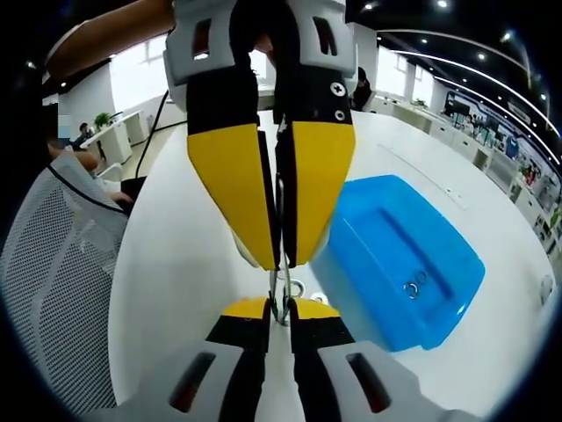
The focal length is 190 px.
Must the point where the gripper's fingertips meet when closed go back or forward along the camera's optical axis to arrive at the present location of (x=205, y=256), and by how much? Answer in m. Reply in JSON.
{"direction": "forward", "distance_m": 0.052}

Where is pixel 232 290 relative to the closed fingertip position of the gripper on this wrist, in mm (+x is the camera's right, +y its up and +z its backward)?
(-49, -5, -26)

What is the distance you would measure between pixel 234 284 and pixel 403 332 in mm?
145

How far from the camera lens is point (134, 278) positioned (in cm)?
14.6

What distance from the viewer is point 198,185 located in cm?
27.6

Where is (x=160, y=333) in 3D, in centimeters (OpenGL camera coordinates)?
(-10.6, -10.3, -11.0)

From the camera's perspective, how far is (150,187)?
0.275 m

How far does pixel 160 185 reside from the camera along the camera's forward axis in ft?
0.916

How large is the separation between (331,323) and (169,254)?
17.9 cm

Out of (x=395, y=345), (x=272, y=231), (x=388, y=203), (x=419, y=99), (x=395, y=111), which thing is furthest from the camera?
(x=419, y=99)

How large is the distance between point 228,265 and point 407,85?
6.134m

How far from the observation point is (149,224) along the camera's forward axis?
0.682 ft

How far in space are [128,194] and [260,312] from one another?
870mm

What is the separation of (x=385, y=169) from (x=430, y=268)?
23.6cm

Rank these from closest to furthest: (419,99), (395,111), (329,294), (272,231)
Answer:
(272,231) < (329,294) < (395,111) < (419,99)

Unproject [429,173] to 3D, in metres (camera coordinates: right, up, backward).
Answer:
(0.352, 0.100, -0.336)

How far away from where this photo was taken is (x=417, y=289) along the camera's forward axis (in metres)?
0.141

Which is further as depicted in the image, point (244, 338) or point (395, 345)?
point (395, 345)

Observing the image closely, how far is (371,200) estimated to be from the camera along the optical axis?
0.215 m

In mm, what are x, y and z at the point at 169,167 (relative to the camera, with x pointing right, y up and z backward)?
(-238, 100, -331)

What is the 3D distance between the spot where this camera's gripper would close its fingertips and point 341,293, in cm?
5.5

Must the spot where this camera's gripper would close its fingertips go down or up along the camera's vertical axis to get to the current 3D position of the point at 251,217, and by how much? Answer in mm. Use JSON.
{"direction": "up", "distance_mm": 61}

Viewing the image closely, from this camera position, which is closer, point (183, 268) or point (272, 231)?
point (272, 231)

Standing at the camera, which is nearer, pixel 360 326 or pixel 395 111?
pixel 360 326

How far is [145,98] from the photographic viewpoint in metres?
2.693

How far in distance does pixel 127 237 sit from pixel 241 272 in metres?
0.176

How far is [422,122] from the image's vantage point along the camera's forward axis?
199.0cm
